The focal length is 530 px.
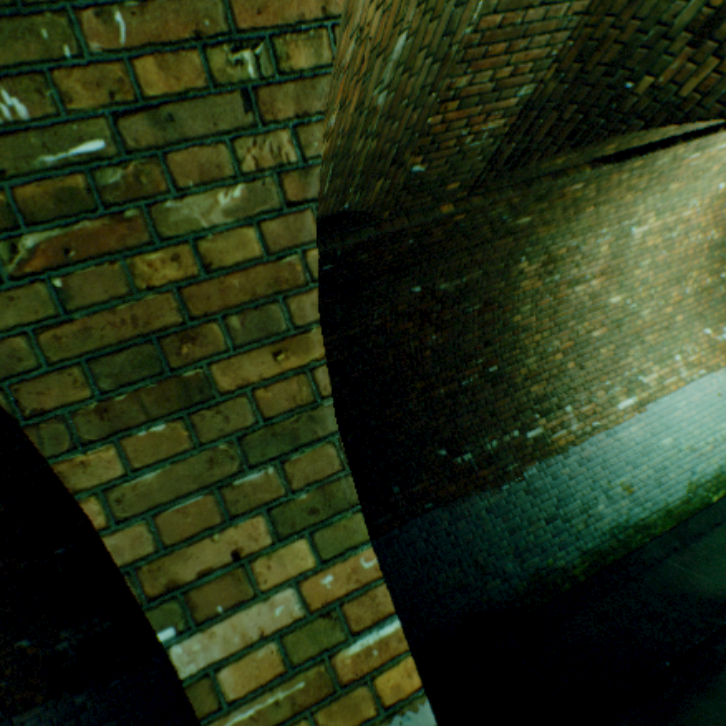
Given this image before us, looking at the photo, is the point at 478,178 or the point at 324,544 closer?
the point at 324,544

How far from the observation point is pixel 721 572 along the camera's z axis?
6.33m

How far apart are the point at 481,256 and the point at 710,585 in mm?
4770

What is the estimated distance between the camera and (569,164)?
521cm

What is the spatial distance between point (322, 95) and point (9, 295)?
2.77 ft

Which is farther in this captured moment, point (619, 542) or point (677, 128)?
point (619, 542)

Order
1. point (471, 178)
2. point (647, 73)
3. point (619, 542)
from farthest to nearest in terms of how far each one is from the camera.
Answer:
point (619, 542), point (471, 178), point (647, 73)

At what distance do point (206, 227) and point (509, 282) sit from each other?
19.4 ft

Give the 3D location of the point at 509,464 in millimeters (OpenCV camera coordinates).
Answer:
(1938, 1385, 6956)

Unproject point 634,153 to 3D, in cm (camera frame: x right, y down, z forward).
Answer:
(266, -202, 553)

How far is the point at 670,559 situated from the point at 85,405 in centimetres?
773

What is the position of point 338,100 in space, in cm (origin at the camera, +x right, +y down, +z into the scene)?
(-10, -100, 218)

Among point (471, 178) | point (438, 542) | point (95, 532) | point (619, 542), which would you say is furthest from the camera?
point (619, 542)

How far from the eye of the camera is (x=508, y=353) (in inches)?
282

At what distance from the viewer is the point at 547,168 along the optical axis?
5.02 metres

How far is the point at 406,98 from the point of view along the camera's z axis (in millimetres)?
3168

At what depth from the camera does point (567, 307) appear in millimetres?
7448

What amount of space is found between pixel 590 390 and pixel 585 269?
5.52 feet

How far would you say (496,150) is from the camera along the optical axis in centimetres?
435

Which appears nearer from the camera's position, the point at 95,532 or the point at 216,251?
the point at 216,251

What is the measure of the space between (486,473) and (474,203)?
11.6 feet

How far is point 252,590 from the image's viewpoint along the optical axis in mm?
1173

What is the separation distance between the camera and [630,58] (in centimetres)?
373
